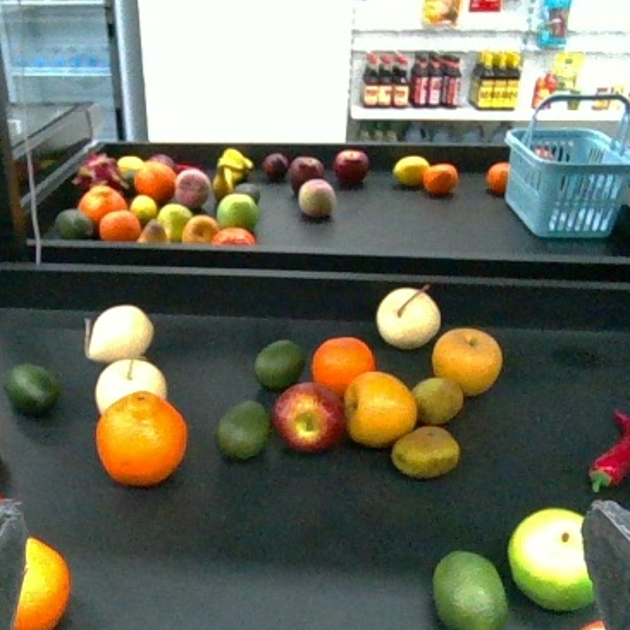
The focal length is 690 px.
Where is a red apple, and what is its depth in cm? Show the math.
Location: (308, 415)
Opposite edges: (272, 417), (345, 417)
Size in the image = 345 - 272 = 73 px
Actual size ≈ 8.2 cm
Distance = focal length × actual size / size in the image = 690 × 8.2 / 73 = 77.5 cm
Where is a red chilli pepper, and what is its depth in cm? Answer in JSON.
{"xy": [615, 463], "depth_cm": 73.8}
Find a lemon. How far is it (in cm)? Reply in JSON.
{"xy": [408, 171], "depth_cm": 181.1}
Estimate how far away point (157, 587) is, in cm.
62.3
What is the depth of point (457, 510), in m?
0.706
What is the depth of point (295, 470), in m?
0.765
